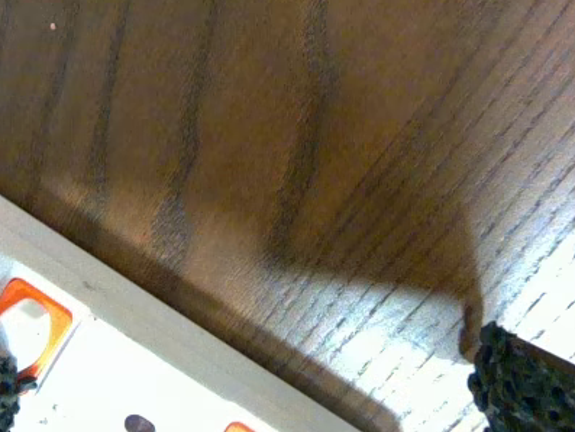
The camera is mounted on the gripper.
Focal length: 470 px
<question>So how far is the spot at (517, 87) from the spot at (60, 405) (meters)?</question>
<answer>approx 0.112 m</answer>
<question>depth of the spot at (261, 426)
Measure in meters.</question>
<answer>The depth is 0.100 m.</answer>
<question>Work out how far the spot at (54, 167) is from the camera's viewpoint. Measure in meters.</question>
<answer>The camera is 0.105 m from the spot at (54, 167).</answer>
<question>How far back from the lens is the spot at (383, 238) (meters)?</question>
<answer>I'd say 0.103 m.</answer>
<question>How far back from the lens is the spot at (16, 22) (meters)?</question>
<answer>0.096 m from the camera.</answer>
